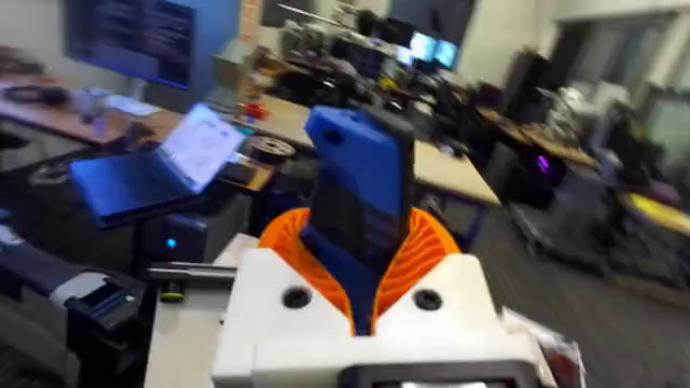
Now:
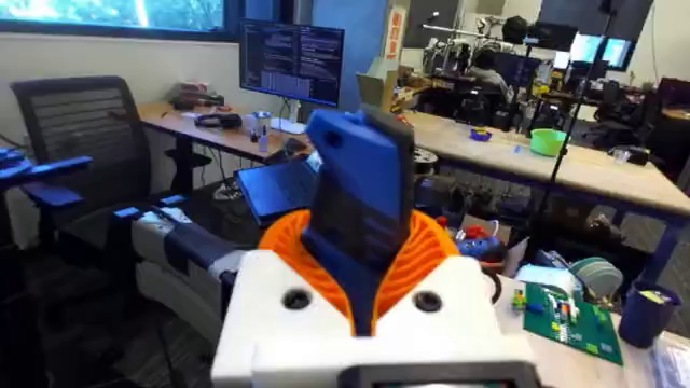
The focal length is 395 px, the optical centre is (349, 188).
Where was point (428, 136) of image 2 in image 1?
[287, 125]
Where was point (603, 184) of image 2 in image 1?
[431, 174]
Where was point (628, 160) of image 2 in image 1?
[451, 153]
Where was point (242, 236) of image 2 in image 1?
[72, 229]
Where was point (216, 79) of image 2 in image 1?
[30, 42]
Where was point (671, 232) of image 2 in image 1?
[476, 217]
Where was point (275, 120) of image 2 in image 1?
[113, 98]
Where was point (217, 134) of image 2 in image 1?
[37, 111]
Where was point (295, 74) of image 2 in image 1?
[137, 50]
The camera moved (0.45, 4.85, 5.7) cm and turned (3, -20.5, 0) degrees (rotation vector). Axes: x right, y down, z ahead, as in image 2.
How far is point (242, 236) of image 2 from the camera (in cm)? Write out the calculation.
Match in image 1: (72, 229)
Lens distortion: small
With the camera's turn undone = (72, 229) rotated by (-3, 20.5, 0) degrees = (246, 242)
Shift in y = 242 - 236 = 6 px, too small to triangulate
Estimated depth ≈ 251.4 cm
